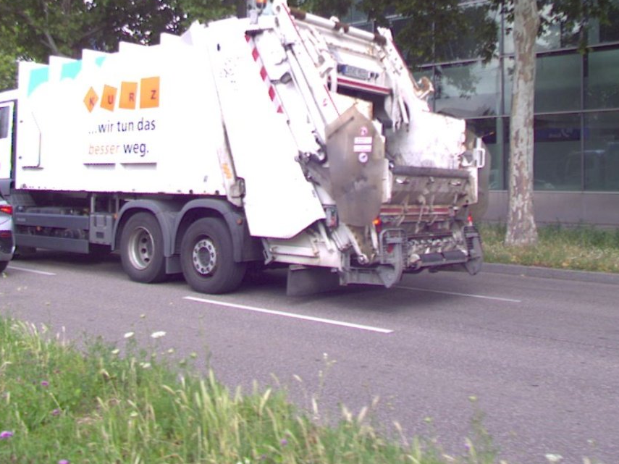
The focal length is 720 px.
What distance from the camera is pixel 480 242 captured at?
276 inches

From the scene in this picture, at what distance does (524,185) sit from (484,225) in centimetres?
55

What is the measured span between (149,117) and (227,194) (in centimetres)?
192

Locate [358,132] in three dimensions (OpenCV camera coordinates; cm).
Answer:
(52, -103, 758)

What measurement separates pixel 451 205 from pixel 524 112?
1077 millimetres

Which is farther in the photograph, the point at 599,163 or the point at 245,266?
the point at 245,266

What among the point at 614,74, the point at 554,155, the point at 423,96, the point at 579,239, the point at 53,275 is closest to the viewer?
the point at 554,155

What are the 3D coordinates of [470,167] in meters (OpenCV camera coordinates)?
(1.53, -0.61, 6.95)

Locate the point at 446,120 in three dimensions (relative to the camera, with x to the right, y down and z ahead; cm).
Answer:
(136, -109, 719)

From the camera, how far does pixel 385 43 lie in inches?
291

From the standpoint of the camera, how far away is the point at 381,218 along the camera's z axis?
770 cm

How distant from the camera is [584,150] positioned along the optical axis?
842 centimetres

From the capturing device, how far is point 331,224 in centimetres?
877

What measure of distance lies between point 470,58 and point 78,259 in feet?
17.2

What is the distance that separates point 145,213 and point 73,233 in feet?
10.2

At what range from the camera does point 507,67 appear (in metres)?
8.14

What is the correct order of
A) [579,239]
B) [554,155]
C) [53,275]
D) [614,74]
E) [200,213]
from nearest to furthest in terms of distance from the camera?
[554,155] < [579,239] < [53,275] < [200,213] < [614,74]

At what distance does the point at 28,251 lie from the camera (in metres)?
8.47

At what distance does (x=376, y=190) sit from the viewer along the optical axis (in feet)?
24.7

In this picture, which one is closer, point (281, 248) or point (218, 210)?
point (281, 248)

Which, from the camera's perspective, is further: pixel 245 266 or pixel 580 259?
pixel 245 266

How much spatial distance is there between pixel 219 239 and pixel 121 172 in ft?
7.11

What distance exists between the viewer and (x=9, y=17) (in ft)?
80.9
